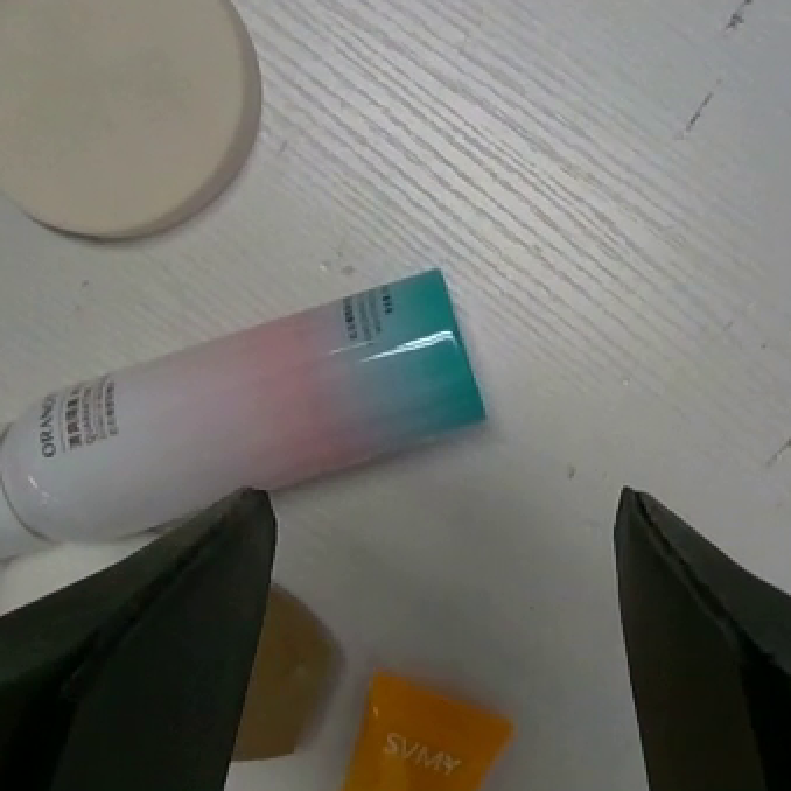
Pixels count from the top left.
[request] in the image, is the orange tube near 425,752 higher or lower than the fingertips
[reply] lower
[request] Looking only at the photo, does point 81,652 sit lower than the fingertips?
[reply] yes
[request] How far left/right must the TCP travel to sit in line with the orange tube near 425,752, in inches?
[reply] 0.4 inches left
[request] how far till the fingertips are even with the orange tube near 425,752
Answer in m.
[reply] approx. 0.011 metres
